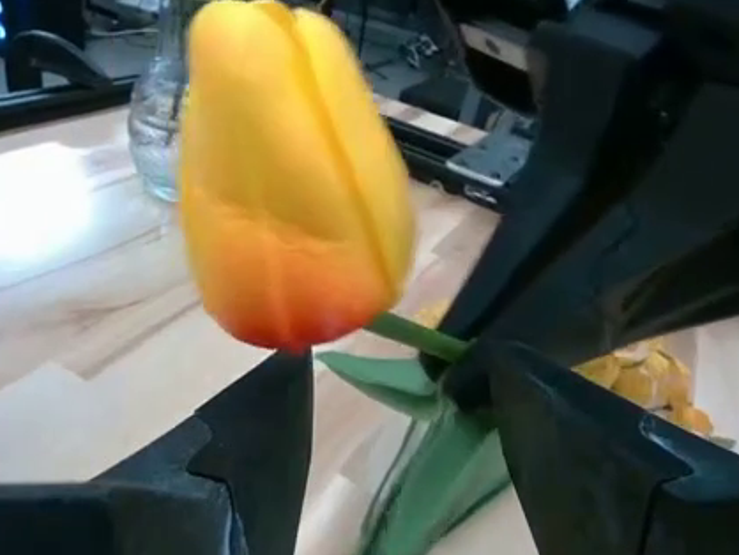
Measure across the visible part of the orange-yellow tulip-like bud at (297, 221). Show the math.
Real size ~ 4.2 cm
Edge pixels: (297, 11), (297, 349)
Size in the image = 349 - 11 = 338 px
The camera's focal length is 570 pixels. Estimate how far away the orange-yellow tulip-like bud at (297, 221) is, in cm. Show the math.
Depth = focal length * real size / size in the image = 570 * 4.2 / 338 = 7.1 cm
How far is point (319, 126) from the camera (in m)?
0.067
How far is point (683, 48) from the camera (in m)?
0.116
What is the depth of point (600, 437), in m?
0.068
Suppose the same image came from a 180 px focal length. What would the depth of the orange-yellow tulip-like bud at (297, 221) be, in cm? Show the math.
Depth = focal length * real size / size in the image = 180 * 4.2 / 338 = 2.2 cm
